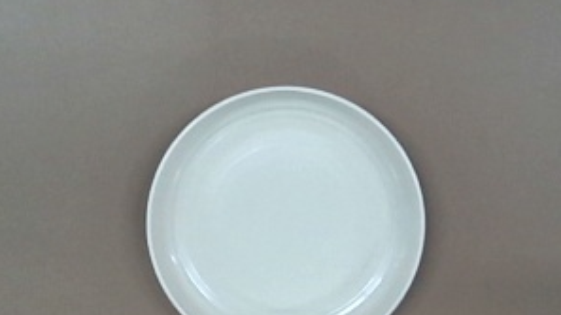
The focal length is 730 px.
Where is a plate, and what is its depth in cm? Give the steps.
Pixel: (284, 198)
Edge pixels: (148, 223), (424, 223)
Size in the image = 424 - 148 = 276 px
Real size ~ 19.7 cm
Distance from the camera = focal length * real size / size in the image = 730 * 19.7 / 276 = 52.1 cm
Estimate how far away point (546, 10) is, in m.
0.514
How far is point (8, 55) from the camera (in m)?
0.525
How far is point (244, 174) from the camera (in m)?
0.534
